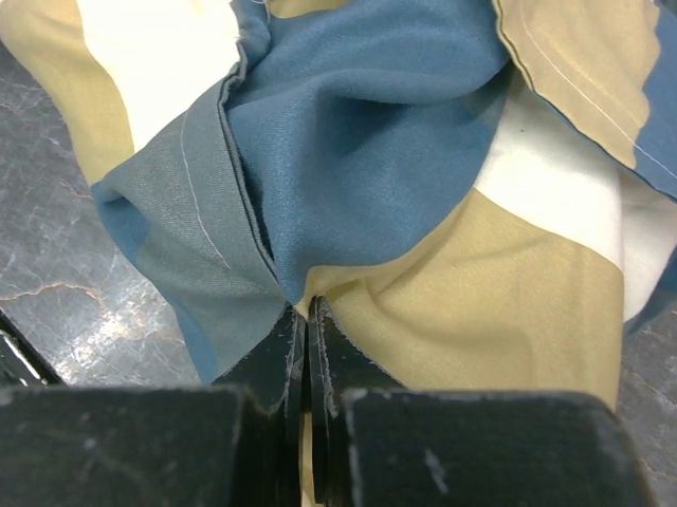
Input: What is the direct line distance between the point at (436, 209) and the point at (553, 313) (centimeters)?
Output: 5.6 cm.
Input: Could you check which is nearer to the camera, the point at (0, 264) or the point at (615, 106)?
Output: The point at (615, 106).
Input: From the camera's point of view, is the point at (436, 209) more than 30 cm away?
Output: No.
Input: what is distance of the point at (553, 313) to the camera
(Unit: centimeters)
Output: 16.6 cm.
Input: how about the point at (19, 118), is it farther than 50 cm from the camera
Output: No.
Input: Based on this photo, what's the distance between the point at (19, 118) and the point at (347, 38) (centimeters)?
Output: 26.5 cm.
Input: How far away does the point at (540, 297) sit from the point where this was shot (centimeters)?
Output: 16.7 cm.
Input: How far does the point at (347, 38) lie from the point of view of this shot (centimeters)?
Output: 16.4 cm.
